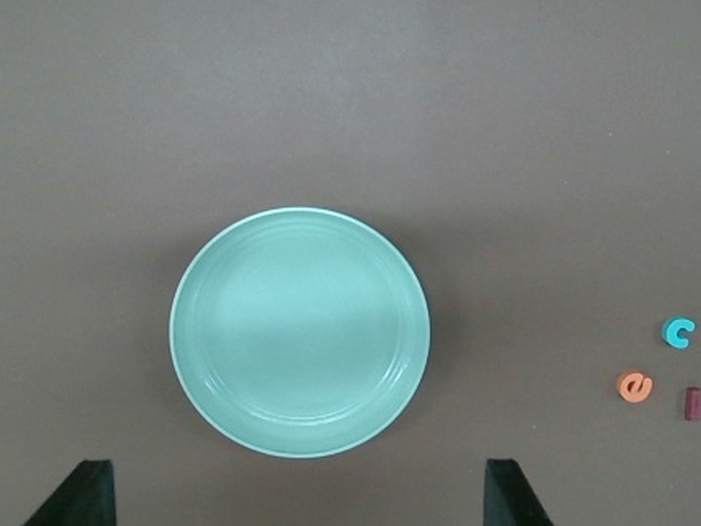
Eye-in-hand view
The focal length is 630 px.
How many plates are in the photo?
Just one plate.
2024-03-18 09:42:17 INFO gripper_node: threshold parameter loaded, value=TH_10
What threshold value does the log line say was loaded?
The log line gives the threshold value as TH_10.
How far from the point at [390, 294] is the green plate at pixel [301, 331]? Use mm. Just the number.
77
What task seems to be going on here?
A gripper seems to be positioned over a tabletop, possibly to pick up or move the items on it.
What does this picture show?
A mint-green round plate lies on a plain grey-brown surface, with a few small colourful letter-like pieces at the right and two dark gripper fingers at the bottom edge.
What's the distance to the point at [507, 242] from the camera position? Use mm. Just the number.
498
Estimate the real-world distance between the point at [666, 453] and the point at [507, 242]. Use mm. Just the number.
231
